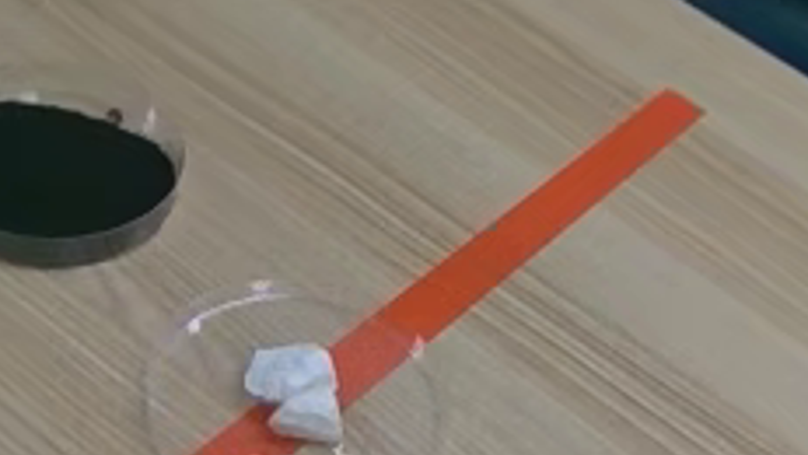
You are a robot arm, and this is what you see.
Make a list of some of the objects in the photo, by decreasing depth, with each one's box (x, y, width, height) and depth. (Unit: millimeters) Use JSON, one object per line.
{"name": "white chalk piece", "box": [245, 346, 91, 60], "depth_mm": 413}
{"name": "white chalk piece", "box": [269, 388, 74, 56], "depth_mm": 407}

